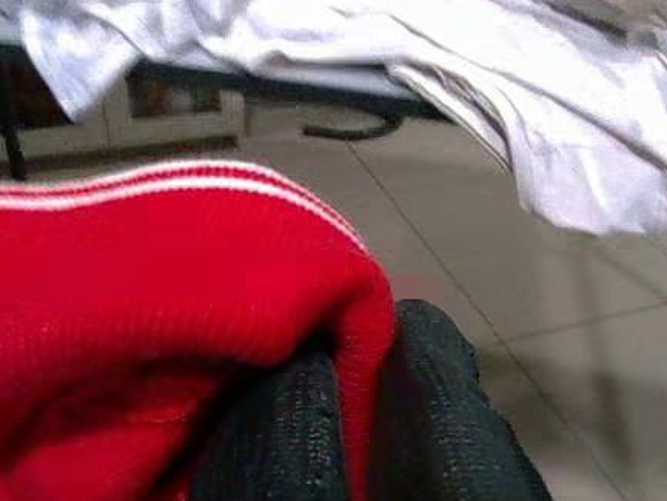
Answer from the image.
1. Estimate how far from the lens the surface at (11, 353) is. [m] Round it.
Close to 0.06 m.
2. Find the distance between the surface at (344, 42) and the camera. [m] Round it.
Roughly 0.43 m from the viewpoint.
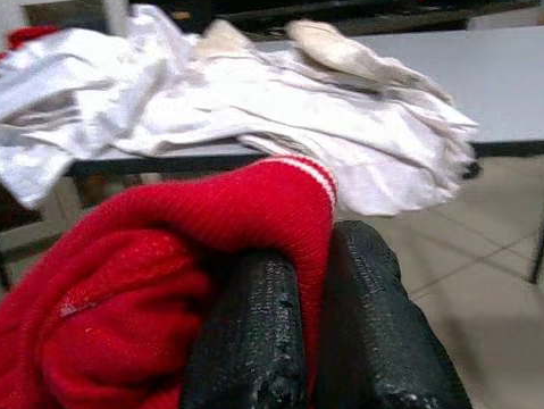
3. Estimate how far from the lens the surface at (133, 88) is. [m] Round it.
Close to 0.50 m.
4. Find the distance between the surface at (251, 273) and the camera. [m] Round it.
Roughly 0.07 m from the viewpoint.
